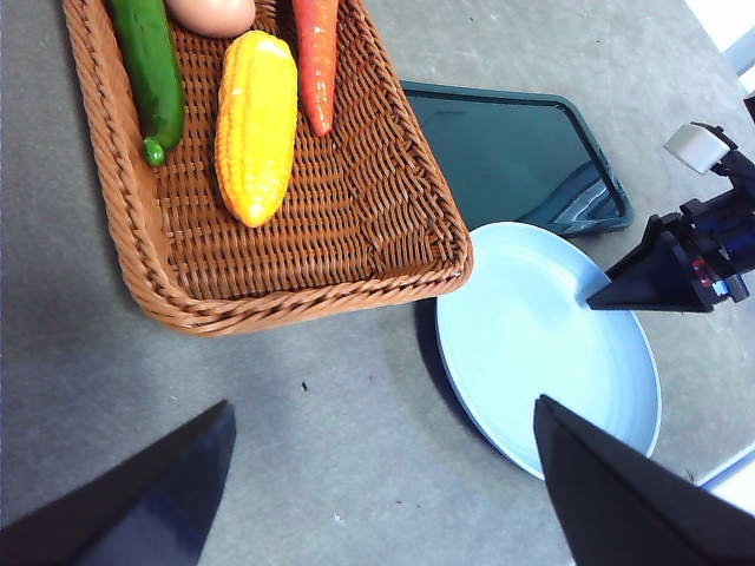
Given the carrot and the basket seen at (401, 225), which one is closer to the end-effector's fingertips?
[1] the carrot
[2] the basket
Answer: 2
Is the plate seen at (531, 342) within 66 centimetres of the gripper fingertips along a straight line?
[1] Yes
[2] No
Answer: 1
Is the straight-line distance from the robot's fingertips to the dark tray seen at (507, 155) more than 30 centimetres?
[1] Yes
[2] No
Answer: 1
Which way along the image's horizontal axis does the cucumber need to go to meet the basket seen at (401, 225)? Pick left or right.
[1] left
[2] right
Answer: 2
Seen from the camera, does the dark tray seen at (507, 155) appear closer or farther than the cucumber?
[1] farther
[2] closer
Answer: 1
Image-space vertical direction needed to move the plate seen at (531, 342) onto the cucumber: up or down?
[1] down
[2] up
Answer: 2
